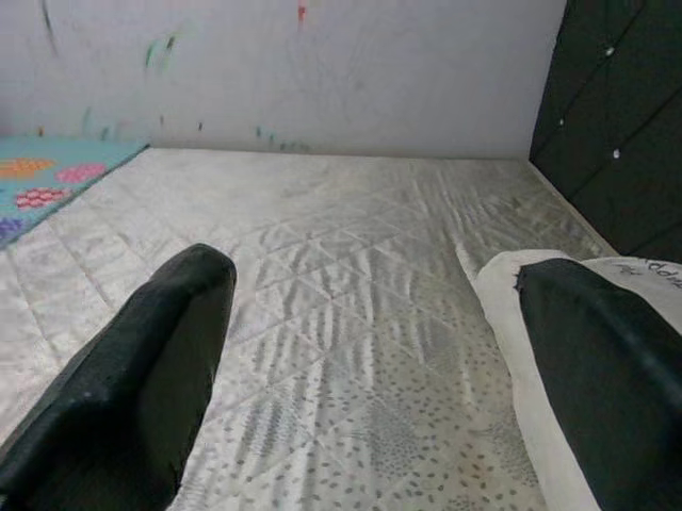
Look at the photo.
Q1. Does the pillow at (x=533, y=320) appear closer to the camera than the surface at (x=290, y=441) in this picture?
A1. yep

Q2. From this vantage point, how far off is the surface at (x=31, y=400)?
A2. 54.4 centimetres

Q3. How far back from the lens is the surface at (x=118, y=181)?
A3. 112.8 centimetres

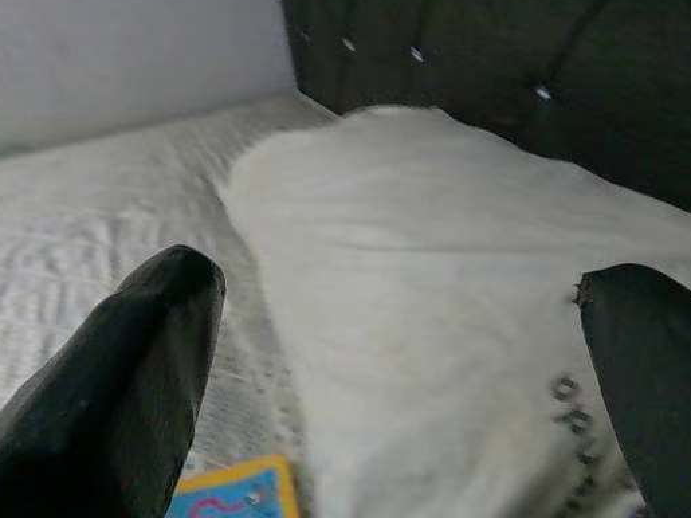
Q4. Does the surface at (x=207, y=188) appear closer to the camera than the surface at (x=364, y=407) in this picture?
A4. nope

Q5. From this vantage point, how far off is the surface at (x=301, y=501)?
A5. 40.0 centimetres

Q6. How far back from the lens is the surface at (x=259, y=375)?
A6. 52.6 centimetres

